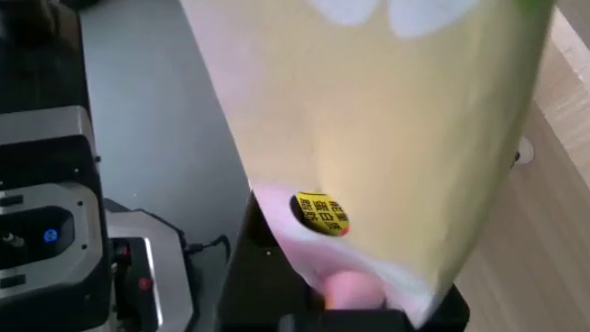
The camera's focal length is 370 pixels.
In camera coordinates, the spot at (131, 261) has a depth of 108 cm.
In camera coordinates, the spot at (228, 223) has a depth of 127 cm.
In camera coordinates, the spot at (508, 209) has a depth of 59 cm.
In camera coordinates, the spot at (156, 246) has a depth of 110 cm.
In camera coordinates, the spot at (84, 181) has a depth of 54 cm.
